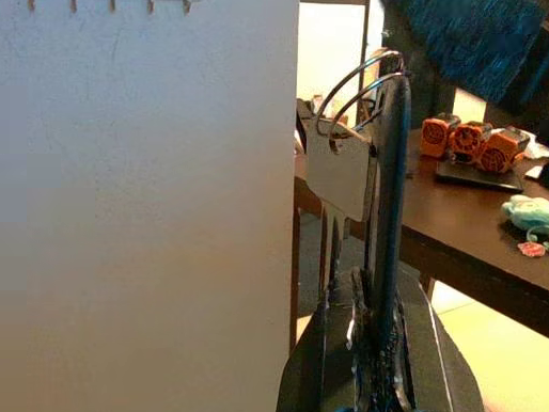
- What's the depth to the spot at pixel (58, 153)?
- 57.4 cm
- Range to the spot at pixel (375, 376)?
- 7.0 cm
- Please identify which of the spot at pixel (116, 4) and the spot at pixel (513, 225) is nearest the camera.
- The spot at pixel (116, 4)
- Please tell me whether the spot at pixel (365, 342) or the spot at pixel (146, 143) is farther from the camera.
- The spot at pixel (146, 143)
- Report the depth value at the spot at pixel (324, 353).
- 7.5 cm
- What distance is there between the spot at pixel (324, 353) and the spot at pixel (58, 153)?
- 58.1 cm
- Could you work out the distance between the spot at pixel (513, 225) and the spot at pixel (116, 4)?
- 64.6 cm
